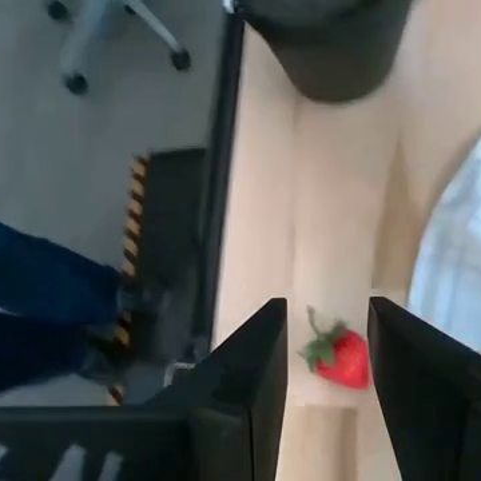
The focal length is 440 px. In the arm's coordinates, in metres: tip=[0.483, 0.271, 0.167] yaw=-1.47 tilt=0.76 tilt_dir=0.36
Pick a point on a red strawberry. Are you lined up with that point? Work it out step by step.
Red strawberry: at (342, 354)
Spot straight below the gripper: (375, 371)
Error right in the image ~ -0.015 m
Error up in the image ~ 0.007 m
Image right, in the arm's axes = (cos(yaw), sin(yaw)) = (cos(-1.47), sin(-1.47)) = (0.101, -0.995)
Image up, in the arm's axes = (-sin(yaw), cos(yaw)) = (0.995, 0.101)
Move = error right * image right + error up * image up = -0.015 * (0.101, -0.995) + 0.007 * (0.995, 0.101) = (0.005, 0.016) m
New position = tip + move = (0.483, 0.271) + (0.005, 0.016) = (0.488, 0.287) m
Distance to move = sqrt(0.005**2 + 0.016**2) = 0.017 m
Lined up (within 0.02 m)? 0.017 < 0.02, so yes
